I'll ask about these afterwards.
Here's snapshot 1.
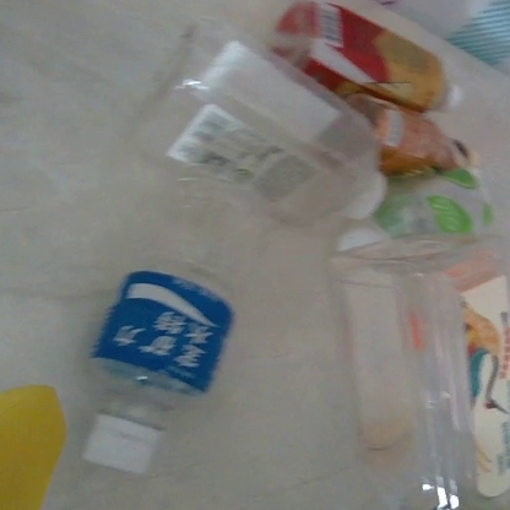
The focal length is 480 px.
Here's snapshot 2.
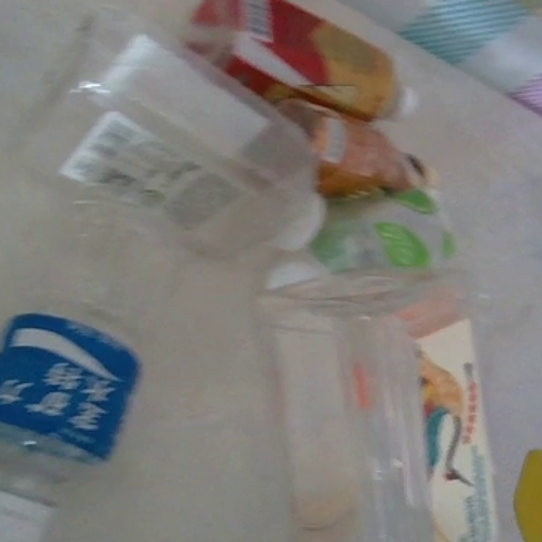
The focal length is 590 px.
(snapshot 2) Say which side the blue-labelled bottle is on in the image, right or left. left
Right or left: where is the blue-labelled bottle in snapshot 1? left
